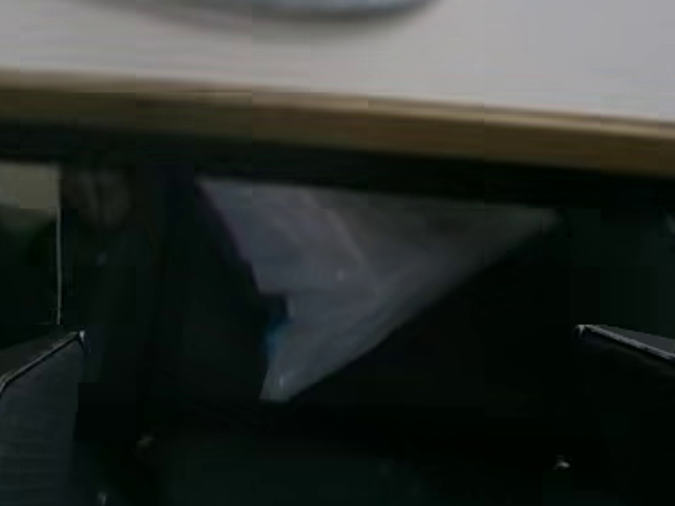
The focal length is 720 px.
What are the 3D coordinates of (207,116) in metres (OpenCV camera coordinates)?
(-0.035, -0.037, 0.193)

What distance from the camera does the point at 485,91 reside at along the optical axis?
0.621 ft

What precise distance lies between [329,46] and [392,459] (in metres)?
0.697

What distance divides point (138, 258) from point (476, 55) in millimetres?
637

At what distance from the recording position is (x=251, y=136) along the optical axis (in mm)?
200

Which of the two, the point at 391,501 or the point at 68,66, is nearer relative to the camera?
the point at 68,66

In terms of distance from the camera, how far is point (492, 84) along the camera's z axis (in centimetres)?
19.1

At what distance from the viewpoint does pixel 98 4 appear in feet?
0.624

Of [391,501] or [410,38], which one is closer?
[410,38]

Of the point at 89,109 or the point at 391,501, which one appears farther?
the point at 391,501

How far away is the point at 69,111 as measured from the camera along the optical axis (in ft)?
0.642

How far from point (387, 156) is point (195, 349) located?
1.973 feet

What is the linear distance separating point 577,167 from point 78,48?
0.451 ft

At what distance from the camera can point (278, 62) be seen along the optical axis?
0.616 ft

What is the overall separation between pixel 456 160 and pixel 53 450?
0.145 meters

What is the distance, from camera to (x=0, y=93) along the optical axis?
0.191m

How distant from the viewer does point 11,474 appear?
2.77 inches

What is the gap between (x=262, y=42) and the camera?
0.190 meters

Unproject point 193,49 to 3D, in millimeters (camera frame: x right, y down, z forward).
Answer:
(-38, -53, 187)

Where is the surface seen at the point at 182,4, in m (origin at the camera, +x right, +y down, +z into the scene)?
(-0.042, -0.067, 0.193)

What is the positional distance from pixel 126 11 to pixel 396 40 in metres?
0.072
